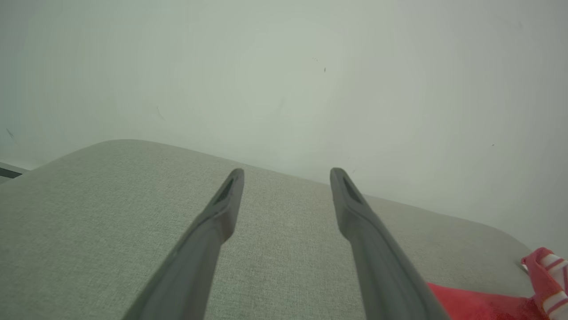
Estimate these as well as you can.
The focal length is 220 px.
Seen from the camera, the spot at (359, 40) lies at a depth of 509 mm.
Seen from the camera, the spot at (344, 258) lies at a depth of 280 mm.
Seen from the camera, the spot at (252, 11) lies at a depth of 485 mm.
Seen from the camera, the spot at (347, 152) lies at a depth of 622 mm.
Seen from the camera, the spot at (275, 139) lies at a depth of 606 mm.
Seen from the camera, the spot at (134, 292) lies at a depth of 182 mm.
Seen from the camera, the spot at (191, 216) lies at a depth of 276 mm.
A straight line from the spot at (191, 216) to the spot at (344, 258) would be 207 mm long.
